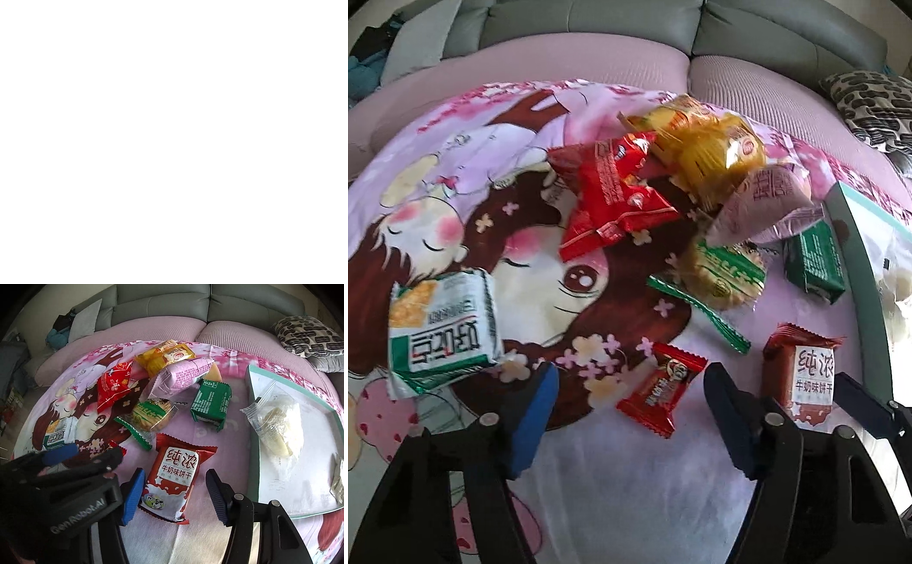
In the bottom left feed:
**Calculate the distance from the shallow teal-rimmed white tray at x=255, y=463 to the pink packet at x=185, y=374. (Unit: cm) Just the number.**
11.7

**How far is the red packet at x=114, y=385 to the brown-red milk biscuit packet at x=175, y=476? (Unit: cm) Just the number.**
14.4

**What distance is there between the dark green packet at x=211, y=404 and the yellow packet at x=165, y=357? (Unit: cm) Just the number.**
10.1

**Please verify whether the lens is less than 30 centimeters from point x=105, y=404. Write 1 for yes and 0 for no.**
1

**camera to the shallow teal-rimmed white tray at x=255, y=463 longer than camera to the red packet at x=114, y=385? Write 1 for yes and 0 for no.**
0

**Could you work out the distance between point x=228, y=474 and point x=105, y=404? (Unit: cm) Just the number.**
19.0

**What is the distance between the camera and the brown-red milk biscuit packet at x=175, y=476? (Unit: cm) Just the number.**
10.9

